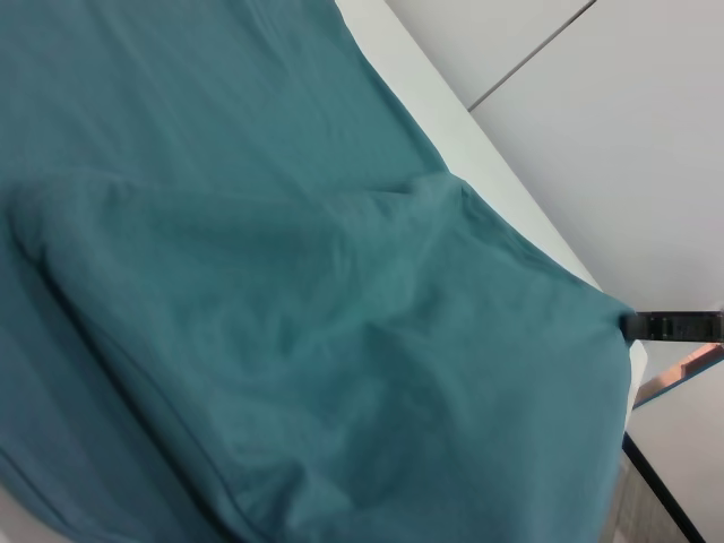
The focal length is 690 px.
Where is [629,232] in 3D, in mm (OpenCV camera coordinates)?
(352, -56, 890)

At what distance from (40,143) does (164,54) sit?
0.449 feet

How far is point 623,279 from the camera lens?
90.1cm

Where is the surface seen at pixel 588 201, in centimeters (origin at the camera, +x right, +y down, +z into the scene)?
(30.6, -9.7, 90.7)

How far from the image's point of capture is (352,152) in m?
0.508

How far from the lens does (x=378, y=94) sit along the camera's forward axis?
24.49 inches

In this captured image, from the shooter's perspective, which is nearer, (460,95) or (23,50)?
(23,50)

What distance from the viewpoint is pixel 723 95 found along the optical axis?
2.690 ft

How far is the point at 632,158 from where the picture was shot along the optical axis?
87.6cm

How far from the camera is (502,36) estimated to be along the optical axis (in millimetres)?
926

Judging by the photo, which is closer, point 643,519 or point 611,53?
point 611,53

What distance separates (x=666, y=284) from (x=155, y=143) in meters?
0.738

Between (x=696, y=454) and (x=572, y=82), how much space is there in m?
2.069

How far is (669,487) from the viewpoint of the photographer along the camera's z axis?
2.572 m

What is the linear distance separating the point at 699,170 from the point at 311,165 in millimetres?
602

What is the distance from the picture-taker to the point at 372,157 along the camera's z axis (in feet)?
1.737

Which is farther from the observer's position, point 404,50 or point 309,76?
point 404,50
